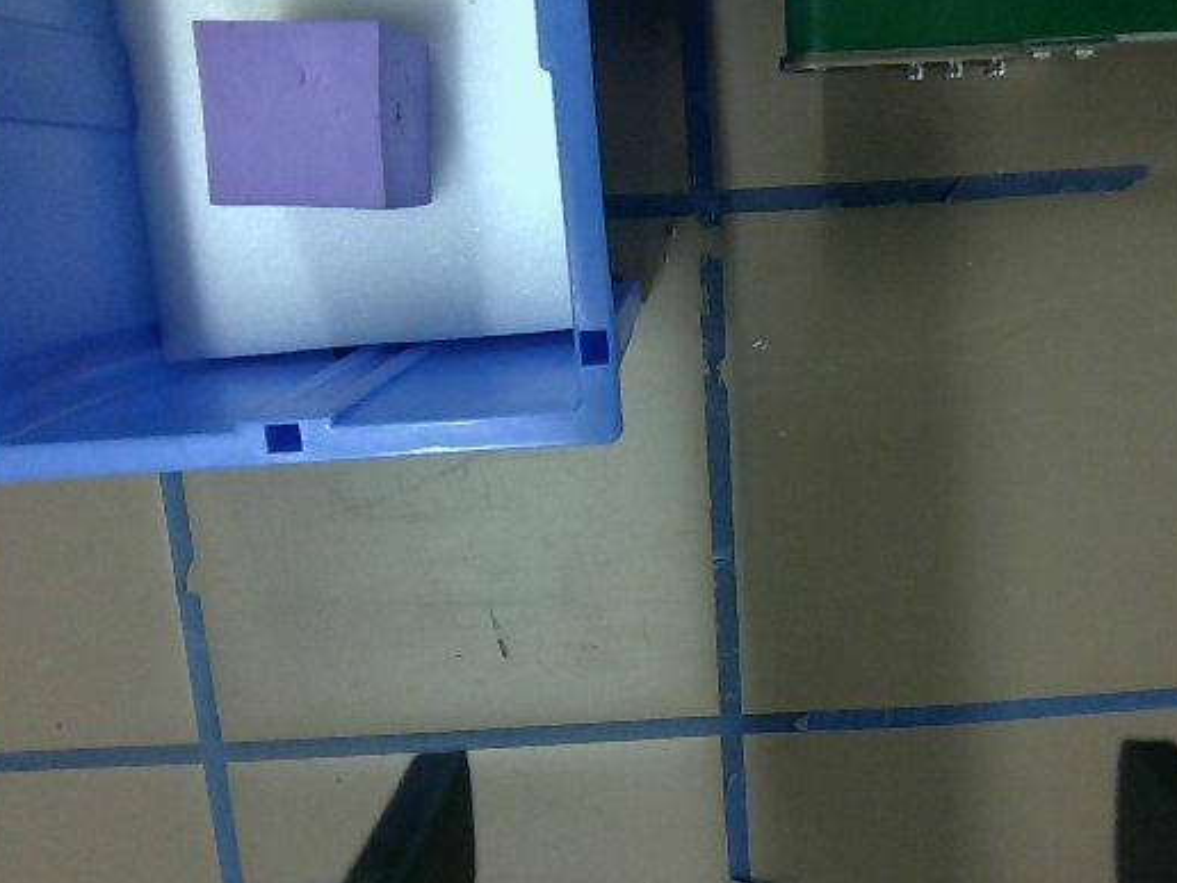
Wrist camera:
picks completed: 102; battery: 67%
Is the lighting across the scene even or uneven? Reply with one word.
Uneven
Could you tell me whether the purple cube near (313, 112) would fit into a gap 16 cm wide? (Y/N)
Y
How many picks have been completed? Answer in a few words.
102 picks
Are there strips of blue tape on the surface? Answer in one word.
Yes
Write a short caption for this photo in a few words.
Purple block inside a blue bin
